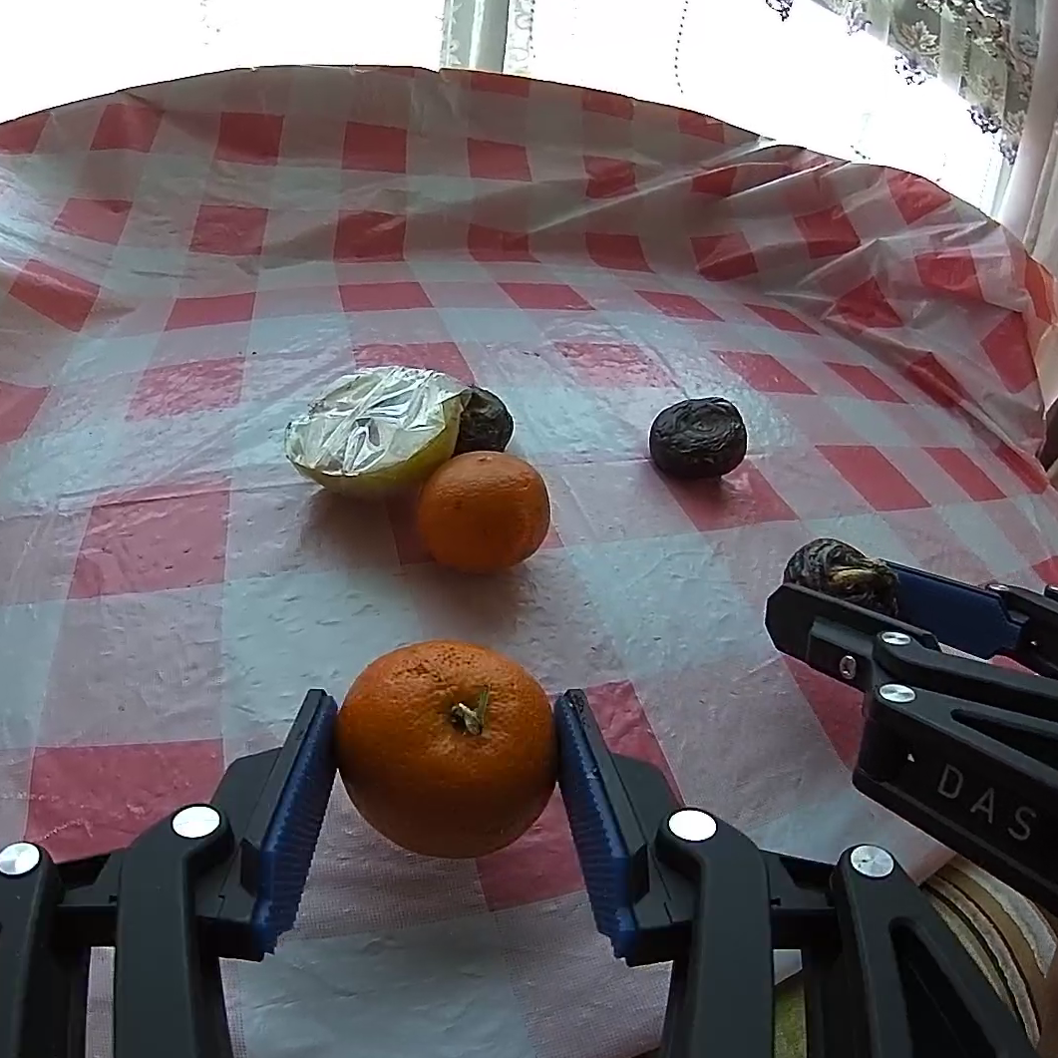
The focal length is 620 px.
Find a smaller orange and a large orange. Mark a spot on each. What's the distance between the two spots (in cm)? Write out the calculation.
Smaller orange: pixel (485, 504), depth ≈ 17.8 cm
Large orange: pixel (446, 729), depth ≈ 10.3 cm
Offset in the image plane ≈ 4.6 cm
Depth offset = 17.8 − 10.3 = 7.5 cm
Total distance = √(offset in the image plane² + depth offset²) = √(4.6² + 7.5²) = 8.8 cm
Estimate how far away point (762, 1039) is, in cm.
3.9
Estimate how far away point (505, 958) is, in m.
0.112
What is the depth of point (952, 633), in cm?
13.1
